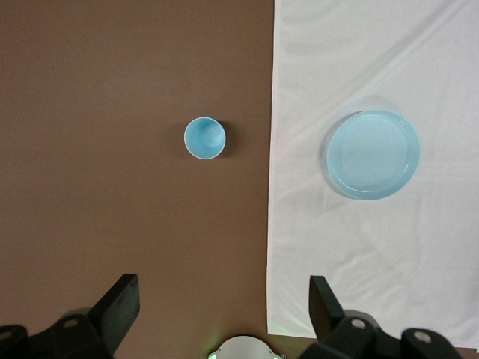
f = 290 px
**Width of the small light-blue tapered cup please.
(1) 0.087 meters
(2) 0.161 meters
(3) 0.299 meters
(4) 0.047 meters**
(1)

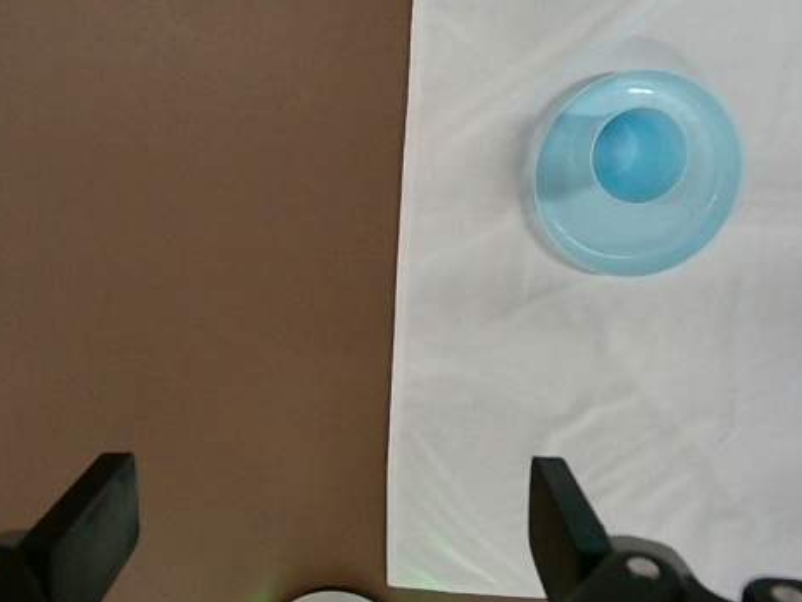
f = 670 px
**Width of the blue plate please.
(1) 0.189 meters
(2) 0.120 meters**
(1)

